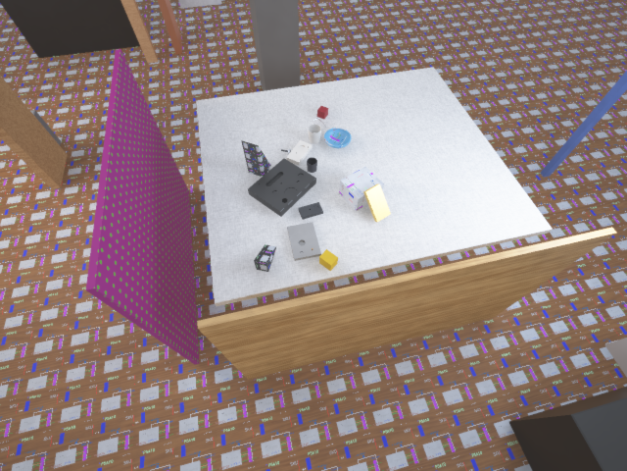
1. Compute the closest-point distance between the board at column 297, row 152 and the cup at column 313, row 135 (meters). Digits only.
0.02
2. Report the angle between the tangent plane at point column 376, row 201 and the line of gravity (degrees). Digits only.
45
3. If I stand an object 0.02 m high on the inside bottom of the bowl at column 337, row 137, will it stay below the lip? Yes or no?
Yes
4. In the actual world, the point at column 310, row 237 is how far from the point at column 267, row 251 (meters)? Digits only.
0.15
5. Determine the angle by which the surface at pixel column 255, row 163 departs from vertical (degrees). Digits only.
0
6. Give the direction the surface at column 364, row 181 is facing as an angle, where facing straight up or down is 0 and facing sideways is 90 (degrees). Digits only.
0
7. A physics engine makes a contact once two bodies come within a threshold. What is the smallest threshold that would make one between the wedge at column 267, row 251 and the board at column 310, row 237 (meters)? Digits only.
0.05
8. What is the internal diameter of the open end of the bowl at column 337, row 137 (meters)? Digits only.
0.10
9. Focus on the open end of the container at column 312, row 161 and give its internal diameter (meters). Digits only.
0.04
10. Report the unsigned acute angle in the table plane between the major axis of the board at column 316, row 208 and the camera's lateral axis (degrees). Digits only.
20
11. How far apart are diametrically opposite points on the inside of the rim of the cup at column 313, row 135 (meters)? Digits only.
0.05
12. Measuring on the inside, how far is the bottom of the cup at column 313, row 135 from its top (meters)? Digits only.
0.05
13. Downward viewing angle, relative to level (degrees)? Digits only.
58
